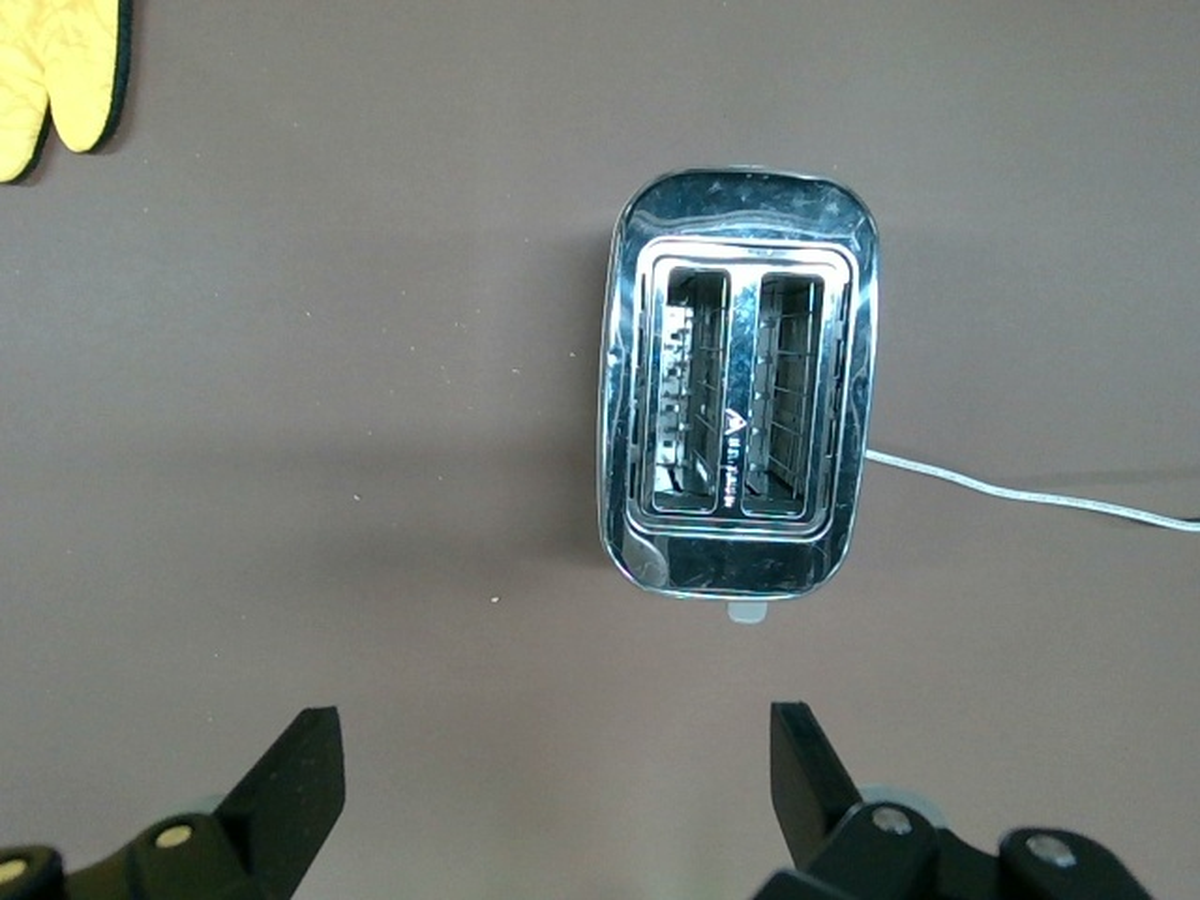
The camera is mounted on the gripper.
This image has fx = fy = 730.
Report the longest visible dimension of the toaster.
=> ~24.4 centimetres
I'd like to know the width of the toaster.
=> ~15.4 centimetres
